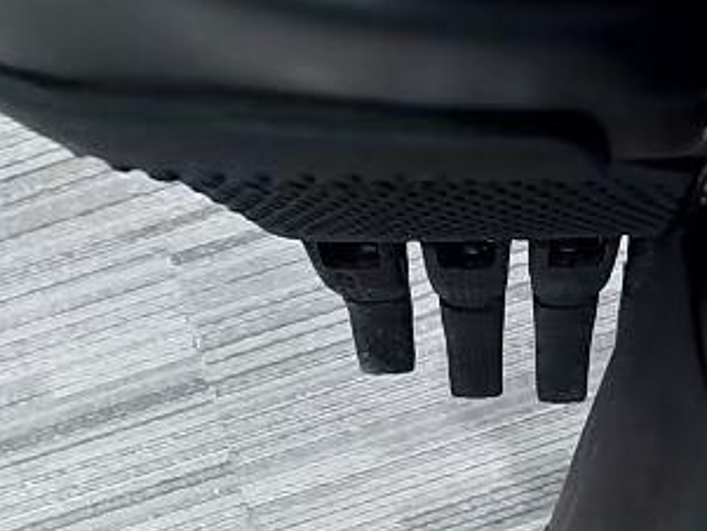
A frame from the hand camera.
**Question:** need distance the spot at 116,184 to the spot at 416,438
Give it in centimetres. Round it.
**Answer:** Around 31 cm.

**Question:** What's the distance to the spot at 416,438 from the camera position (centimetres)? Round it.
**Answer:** Estimated at 54 cm.

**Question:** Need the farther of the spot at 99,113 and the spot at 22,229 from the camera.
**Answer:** the spot at 22,229

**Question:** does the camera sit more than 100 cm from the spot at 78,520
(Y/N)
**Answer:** N

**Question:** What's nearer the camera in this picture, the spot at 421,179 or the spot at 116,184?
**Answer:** The spot at 421,179 is closer.

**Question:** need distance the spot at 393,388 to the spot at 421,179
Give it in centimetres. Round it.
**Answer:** Estimated: 49 cm.

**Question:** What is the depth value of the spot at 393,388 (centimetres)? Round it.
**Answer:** It's 55 cm away.

